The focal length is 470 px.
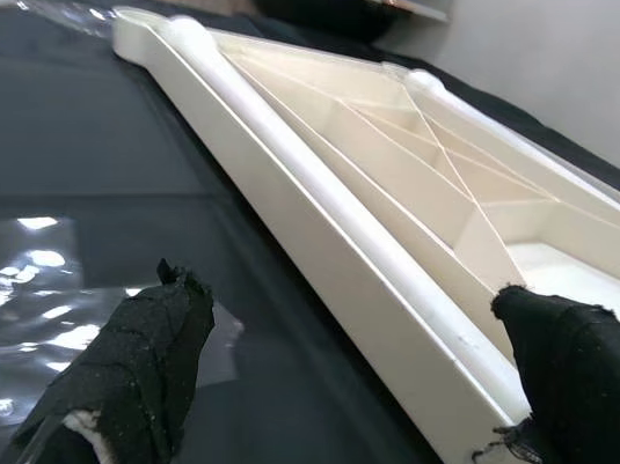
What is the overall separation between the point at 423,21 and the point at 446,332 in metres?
0.89

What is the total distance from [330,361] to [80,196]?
13.7cm

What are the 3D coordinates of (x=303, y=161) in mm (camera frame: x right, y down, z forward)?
(-3, -32, 214)

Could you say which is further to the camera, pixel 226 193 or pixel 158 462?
pixel 226 193

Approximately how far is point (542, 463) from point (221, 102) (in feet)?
0.79

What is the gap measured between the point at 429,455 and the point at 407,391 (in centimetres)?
2.1

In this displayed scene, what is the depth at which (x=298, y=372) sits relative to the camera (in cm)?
16.7

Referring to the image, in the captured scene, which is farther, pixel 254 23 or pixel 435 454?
pixel 254 23

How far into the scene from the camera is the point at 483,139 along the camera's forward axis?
0.37 metres

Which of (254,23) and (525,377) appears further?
(254,23)

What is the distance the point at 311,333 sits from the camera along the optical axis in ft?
0.61

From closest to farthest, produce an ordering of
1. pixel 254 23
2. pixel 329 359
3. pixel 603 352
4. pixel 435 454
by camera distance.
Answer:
1. pixel 603 352
2. pixel 435 454
3. pixel 329 359
4. pixel 254 23

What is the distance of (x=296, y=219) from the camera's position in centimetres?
20.8

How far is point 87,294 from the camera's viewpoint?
0.17 meters

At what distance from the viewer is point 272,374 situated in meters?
0.16

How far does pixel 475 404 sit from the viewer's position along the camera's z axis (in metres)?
0.13

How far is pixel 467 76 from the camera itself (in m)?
0.84

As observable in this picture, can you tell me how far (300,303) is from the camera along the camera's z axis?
19.8cm

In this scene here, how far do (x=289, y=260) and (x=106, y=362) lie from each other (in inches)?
6.12

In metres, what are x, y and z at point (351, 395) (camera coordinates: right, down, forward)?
(0.015, 0.058, 0.165)

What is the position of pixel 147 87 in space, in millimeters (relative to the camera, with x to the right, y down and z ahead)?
(-119, -107, 353)

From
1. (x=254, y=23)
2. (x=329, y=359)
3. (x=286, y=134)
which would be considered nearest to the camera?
(x=329, y=359)

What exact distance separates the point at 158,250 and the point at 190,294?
120mm
